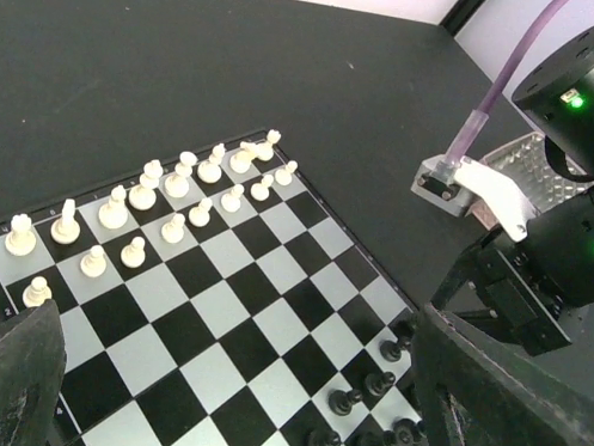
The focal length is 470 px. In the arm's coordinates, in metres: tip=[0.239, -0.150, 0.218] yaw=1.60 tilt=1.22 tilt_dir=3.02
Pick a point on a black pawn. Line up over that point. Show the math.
Black pawn: at (340, 402)
Where the gripper would land: below the picture
Gap right in the picture ~ 0.143 m
Gap up in the picture ~ 0.055 m
Picture right, in the arm's axes = (cos(yaw), sin(yaw)) = (cos(1.60), sin(1.60)) = (-0.029, 1.000)
Picture up, in the arm's axes = (-sin(yaw), cos(yaw)) = (-1.000, -0.029)
Move = gap right * picture right + gap up * picture up = 0.143 * (-0.029, 1.000) + 0.055 * (-1.000, -0.029) = (-0.059, 0.141) m
Goal = tip + move = (0.239, -0.150) + (-0.059, 0.141) = (0.180, -0.009) m
Distance to move = sqrt((-0.059)**2 + 0.141**2) = 0.153 m
Lined up before the move (within 0.02 m)? 0.153 >= 0.02, so no
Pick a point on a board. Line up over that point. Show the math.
Board: at (213, 349)
Where the gripper would land: below the picture
Gap right in the picture ~ 0.058 m
Gap up in the picture ~ 0.079 m
Picture right, in the arm's axes = (cos(yaw), sin(yaw)) = (cos(1.60), sin(1.60)) = (-0.029, 1.000)
Picture up, in the arm's axes = (-sin(yaw), cos(yaw)) = (-1.000, -0.029)
Move = gap right * picture right + gap up * picture up = 0.058 * (-0.029, 1.000) + 0.079 * (-1.000, -0.029) = (-0.081, 0.056) m
Goal = tip + move = (0.239, -0.150) + (-0.081, 0.056) = (0.158, -0.094) m
Distance to move = sqrt((-0.081)**2 + 0.056**2) = 0.098 m
Lined up before the move (within 0.02 m)? 0.098 >= 0.02, so no
